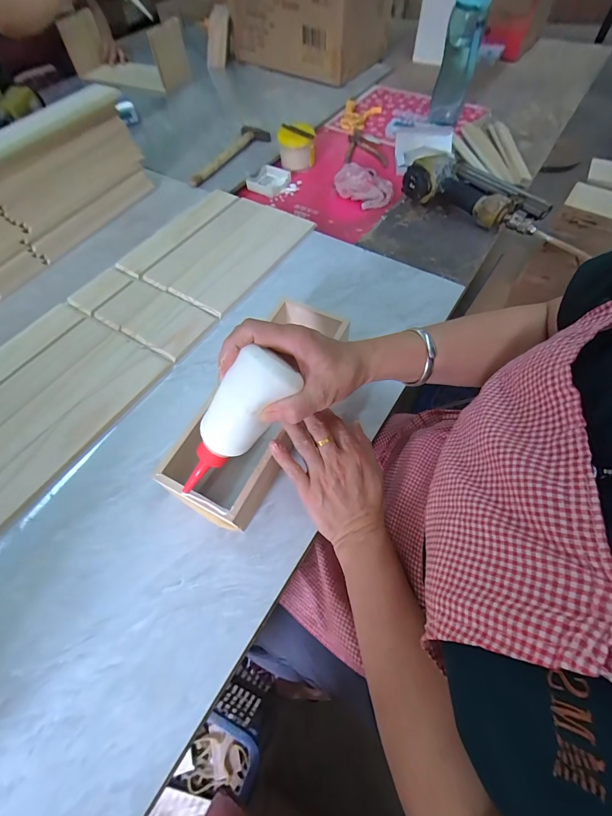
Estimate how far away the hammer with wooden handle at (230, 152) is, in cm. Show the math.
Opposite edges: (190, 181), (269, 132)
Real size ~ 20.3 cm
Apparent size = sqrt((269 - 190)**2 + (181 - 132)**2) = 93 px
Focal length ~ 330 px
Distance from the camera = focal length * real size / apparent size = 330 * 20.3 / 93 = 72.0 cm
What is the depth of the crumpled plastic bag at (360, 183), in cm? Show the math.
Opposite edges: (337, 173), (389, 203)
Real size ~ 12.4 cm
Apparent size = sqrt((389 - 337)**2 + (203 - 173)**2) = 60 px
Distance from the camera = focal length * real size / apparent size = 330 * 12.4 / 60 = 68.2 cm
